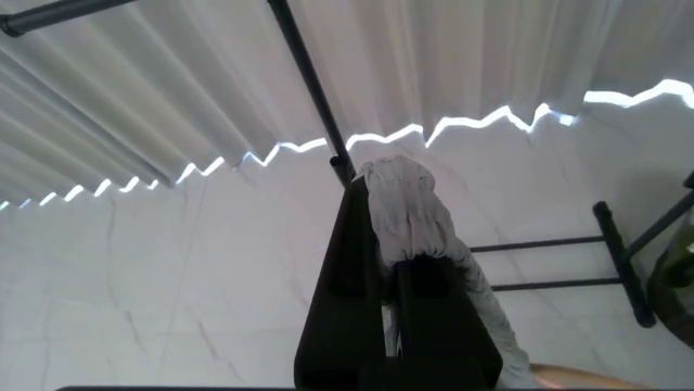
| foreground pick, point (x=151, y=318) vs point (x=87, y=71) | Point (x=87, y=71). |
| point (x=561, y=57)/point (x=18, y=261) farther from lens | Point (x=18, y=261). |
| point (x=480, y=63) depth estimate | 125cm. |
| depth reading for point (x=266, y=276) | 145cm. |
